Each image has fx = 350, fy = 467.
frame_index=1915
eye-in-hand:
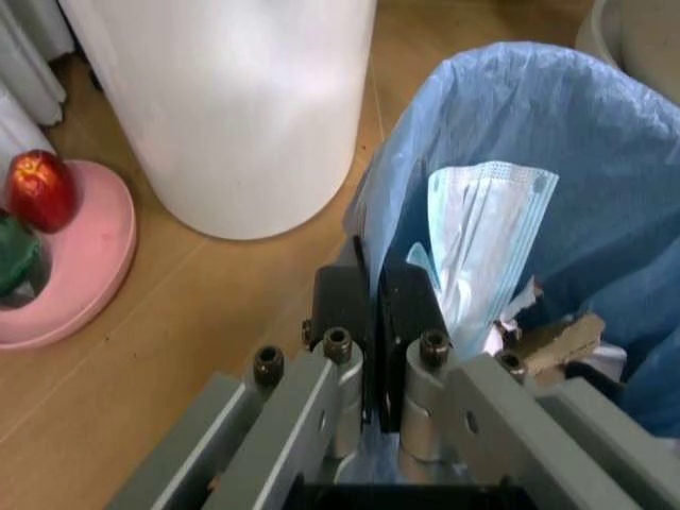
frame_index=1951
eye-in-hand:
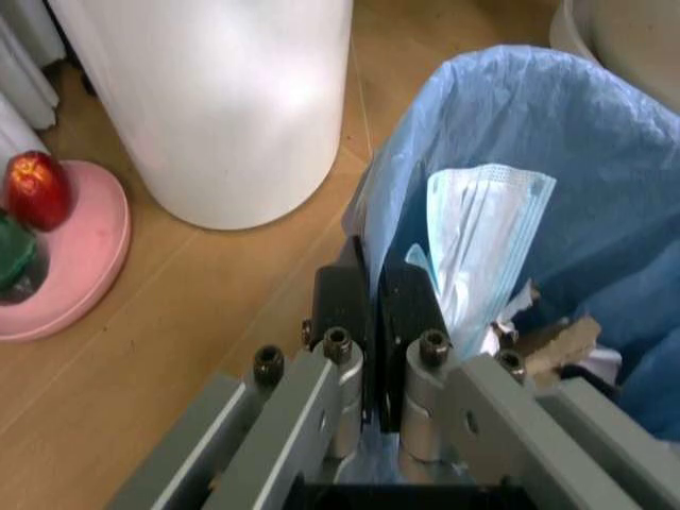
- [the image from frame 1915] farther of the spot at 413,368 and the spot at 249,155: the spot at 249,155
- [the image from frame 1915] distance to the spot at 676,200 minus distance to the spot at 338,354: 10 cm
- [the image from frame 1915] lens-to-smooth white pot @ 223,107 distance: 33 cm
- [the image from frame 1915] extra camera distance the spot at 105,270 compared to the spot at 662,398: 25 cm
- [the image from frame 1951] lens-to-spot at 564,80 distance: 18 cm
